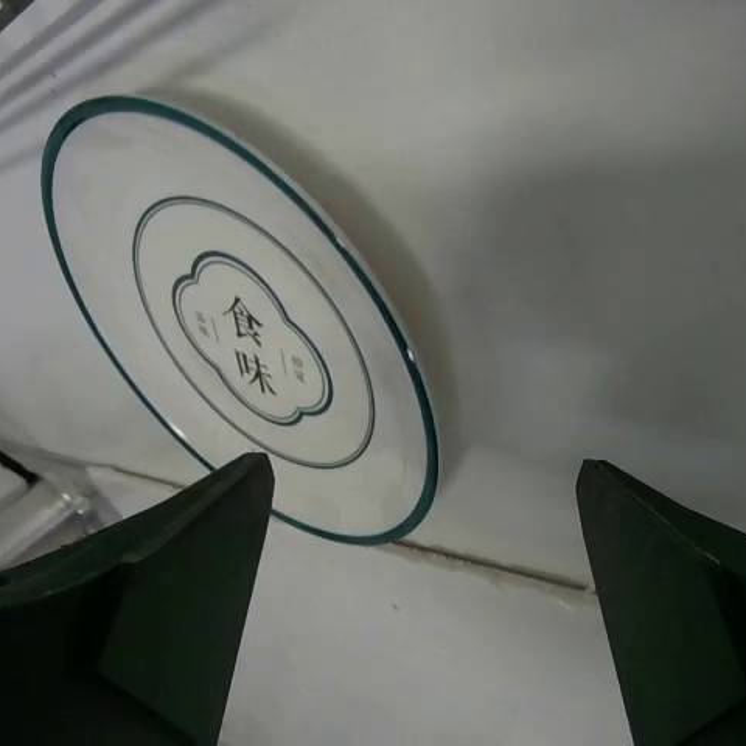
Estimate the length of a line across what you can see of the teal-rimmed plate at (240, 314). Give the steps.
Physical size ≈ 18.9 cm
Edges: (81, 103), (403, 534)
Size in the image = √((403 − 81)² + (534 − 103)²) = 538 px
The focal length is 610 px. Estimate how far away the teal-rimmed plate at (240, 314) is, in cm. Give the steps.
Depth = focal length × physical size / size in the image = 610 × 18.9 / 538 = 21.4 cm
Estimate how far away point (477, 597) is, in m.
0.252
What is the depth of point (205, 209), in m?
0.202
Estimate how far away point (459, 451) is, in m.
0.206
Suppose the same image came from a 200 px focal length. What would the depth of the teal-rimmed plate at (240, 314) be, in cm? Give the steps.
Depth = focal length × physical size / size in the image = 200 × 18.9 / 538 = 7.0 cm
